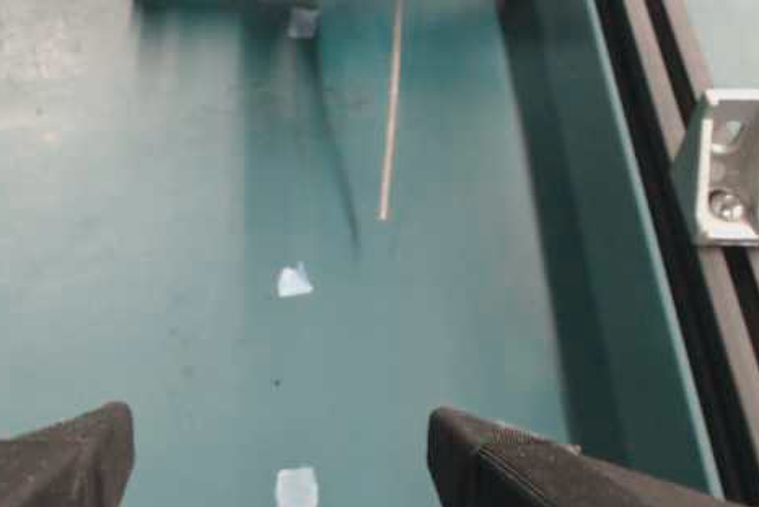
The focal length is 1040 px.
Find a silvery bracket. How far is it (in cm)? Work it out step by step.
Pixel: (727, 155)
Edges: (720, 245), (730, 89)
Apparent size = sqrt((730 - 720)**2 + (245 - 89)**2) = 156 px
Actual size ~ 3.8 cm
Depth = focal length * actual size / apparent size = 1040 * 3.8 / 156 = 25.3 cm
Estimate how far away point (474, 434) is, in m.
0.143
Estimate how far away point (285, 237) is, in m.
0.310
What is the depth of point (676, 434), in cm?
26.9
